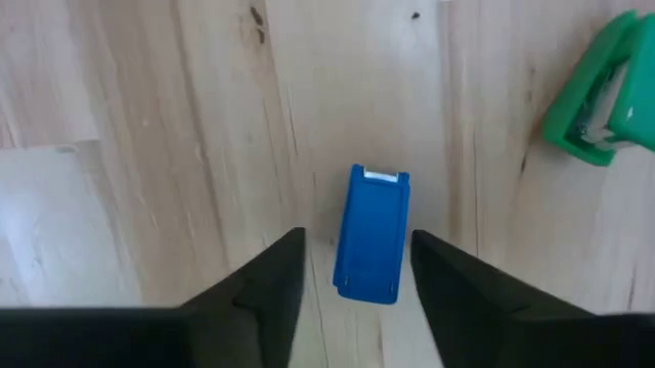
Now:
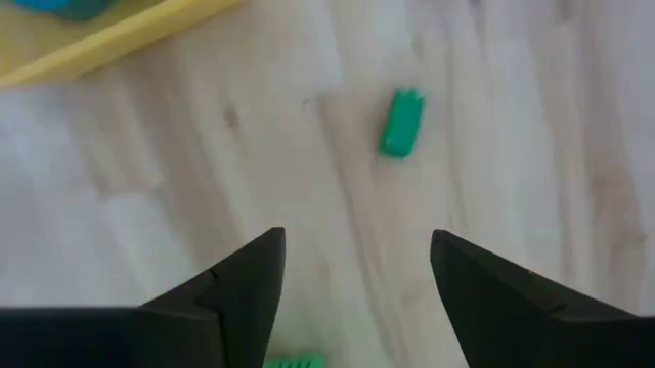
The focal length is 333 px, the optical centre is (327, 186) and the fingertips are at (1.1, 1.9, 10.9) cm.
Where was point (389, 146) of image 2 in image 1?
[623, 129]
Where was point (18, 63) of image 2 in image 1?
out of view
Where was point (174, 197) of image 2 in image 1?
[128, 167]
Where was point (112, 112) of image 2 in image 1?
out of view
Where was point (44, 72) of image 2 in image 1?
out of view
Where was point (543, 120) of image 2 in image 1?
out of view
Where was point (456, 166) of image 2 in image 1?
out of view
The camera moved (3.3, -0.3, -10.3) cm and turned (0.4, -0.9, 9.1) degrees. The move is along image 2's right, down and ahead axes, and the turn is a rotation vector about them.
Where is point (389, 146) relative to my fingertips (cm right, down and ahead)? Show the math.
Same point in image 1: (623, 129)
Lens distortion: small
With the camera's turn undone = (623, 129) rotated by (-0.4, 0.9, -9.1) degrees = (619, 84)
Shift in x = 619 - 389 = 230 px
Pixels from centre = 619 - 327 = 292 px
Depth = (focal length · move right - pixels from centre · move ahead) / shift = (333 · 3.3 - 292 · (-10.3)) / 230 = (1098.9 - (-3007.6)) / 230 = 4106.5 / 230 = 17.9 cm
Right of the camera = (x - centre x) · depth / focal length = (389 - 327) · 17.9 / 333 = 3.3 cm
Down from the camera = (y - centre y) · depth / focal length = (146 - 186) · 17.9 / 333 = -2.2 cm
Offset = (right, down, depth) - fingertips = (3.3, -2.2, 17.9) - (1.1, 1.9, 10.9) = (2.2, -4.1, 7.0) cm
Between the fingers? no
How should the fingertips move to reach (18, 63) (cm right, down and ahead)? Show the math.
Same point in image 1: out of view, so can't triangulate
Depth ≈ 17.7 cm
Right of the camera ≈ -16.6 cm
Down from the camera ≈ -6.6 cm
Offset = (right, down, depth) - fingertips = (-16.6, -6.6, 17.7) - (1.1, 1.9, 10.9) = (-17.7, -8.5, 6.8) cm
Between the fingers? no
